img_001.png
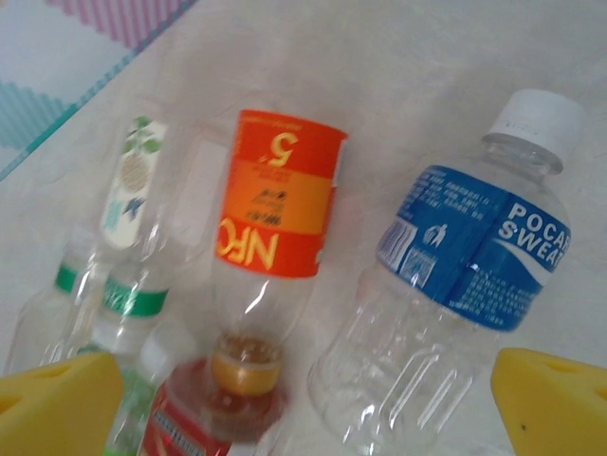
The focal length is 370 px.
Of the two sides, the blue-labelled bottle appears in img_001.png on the right.
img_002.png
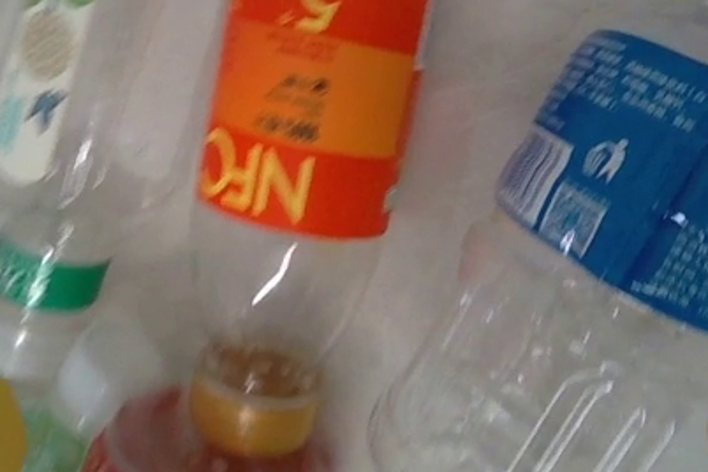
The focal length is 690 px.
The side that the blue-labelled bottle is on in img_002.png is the right.
